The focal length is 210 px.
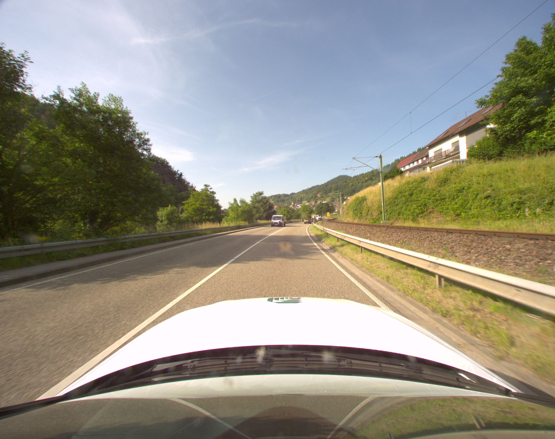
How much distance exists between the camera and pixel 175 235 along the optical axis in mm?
14986

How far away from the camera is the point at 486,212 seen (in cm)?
1511

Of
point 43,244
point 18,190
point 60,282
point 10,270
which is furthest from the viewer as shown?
point 18,190

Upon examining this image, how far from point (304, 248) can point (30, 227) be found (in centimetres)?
1308

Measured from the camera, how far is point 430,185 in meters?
22.0

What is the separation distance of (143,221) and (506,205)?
83.0ft

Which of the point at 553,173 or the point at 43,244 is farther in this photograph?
the point at 553,173

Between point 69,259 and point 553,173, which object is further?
point 553,173

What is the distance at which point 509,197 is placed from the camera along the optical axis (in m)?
13.5

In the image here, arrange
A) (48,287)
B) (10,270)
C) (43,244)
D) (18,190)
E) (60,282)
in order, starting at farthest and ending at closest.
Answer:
1. (18,190)
2. (43,244)
3. (10,270)
4. (60,282)
5. (48,287)

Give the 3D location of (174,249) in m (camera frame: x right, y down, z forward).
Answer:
(-5.26, 1.51, 10.25)

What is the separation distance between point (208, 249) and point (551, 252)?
11186 millimetres

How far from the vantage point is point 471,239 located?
21.6ft

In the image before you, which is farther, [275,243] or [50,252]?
[275,243]

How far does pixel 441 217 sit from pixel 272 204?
4079cm

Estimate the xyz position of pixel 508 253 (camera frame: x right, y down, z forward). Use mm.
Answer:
(5637, 858, 5164)

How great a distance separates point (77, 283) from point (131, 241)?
21.1 ft

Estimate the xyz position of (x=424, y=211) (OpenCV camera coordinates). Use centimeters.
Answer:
(1411, -62, 2047)

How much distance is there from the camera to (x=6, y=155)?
7825 millimetres

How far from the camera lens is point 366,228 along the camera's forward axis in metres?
14.8

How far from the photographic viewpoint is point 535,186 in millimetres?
12374

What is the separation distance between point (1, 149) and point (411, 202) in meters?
30.6

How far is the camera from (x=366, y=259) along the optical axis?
6864mm
